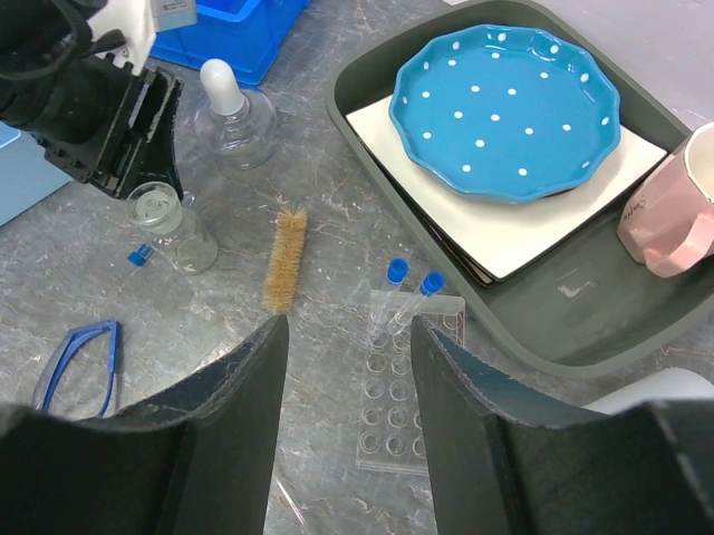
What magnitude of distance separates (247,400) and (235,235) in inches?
13.11

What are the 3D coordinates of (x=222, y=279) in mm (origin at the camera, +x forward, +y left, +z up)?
(390, 118, -10)

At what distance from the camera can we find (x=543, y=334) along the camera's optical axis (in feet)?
1.193

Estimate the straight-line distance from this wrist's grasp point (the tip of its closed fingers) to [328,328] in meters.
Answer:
0.226

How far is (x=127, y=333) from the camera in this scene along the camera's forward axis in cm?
37.1

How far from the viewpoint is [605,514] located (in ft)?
0.140

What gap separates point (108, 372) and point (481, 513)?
1.189ft

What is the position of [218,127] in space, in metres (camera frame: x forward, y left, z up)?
(0.389, 0.122, 0.126)

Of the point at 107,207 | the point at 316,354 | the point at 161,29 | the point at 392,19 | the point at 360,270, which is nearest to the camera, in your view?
the point at 161,29

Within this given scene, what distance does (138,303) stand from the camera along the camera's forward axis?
38.2 centimetres

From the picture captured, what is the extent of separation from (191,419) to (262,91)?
18.43 inches

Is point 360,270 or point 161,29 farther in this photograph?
point 360,270

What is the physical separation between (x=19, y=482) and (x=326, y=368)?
1.084 feet

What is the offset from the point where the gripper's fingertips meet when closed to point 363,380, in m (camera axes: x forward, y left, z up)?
(0.205, -0.008, -0.070)

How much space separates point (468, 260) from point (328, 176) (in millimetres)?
162

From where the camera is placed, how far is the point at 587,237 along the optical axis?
399mm

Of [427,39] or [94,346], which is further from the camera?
[427,39]

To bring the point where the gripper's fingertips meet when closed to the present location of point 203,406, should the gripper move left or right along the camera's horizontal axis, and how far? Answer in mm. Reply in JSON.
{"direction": "left", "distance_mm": 25}

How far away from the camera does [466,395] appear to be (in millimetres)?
82

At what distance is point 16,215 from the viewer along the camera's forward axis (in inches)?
16.27

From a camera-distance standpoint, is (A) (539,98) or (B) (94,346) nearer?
(B) (94,346)

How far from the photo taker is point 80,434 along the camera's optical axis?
0.041 metres

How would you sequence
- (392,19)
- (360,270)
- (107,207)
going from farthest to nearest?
(392,19) → (107,207) → (360,270)

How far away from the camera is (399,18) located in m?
0.516

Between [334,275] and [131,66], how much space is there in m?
0.218

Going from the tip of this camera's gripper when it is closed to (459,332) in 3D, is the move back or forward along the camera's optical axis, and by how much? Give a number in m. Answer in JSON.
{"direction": "forward", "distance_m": 0.187}

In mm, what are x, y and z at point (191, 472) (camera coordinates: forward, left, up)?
(60, 23, -28)
